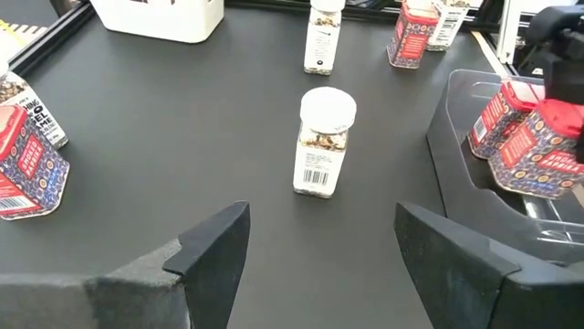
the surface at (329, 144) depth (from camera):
24.6 cm
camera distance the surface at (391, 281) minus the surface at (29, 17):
-187.6 cm
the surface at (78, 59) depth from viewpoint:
43.2 cm
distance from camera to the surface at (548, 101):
26.7 cm
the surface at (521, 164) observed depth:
27.4 cm
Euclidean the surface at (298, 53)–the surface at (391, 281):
37.2 cm
